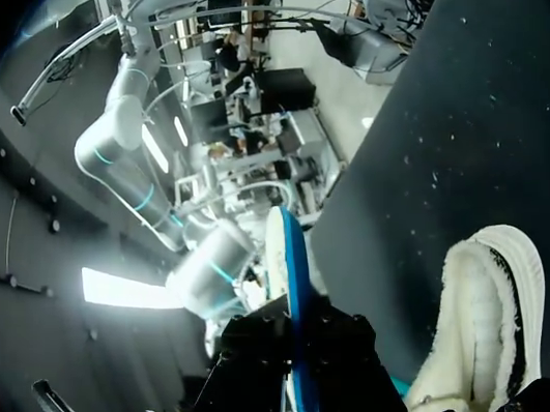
Quick one: depth of the spot at column 244, row 205?
=> Somewhere near 4.19m.
How far is the spot at column 160, row 263 from where the picture was taken?
=> Roughly 4.28m.
Please report the distance between the lens and the spot at column 170, row 348.
=> The depth is 3.44m.
Which is farther out, the spot at column 122, row 208 or the spot at column 112, row 170?
=> Probably the spot at column 122, row 208.
Estimate the distance between the camera and the spot at column 154, row 371.
=> About 2.53m from the camera.
What's the distance from my viewpoint to the spot at column 133, row 265?
=> Maybe 3.18m.
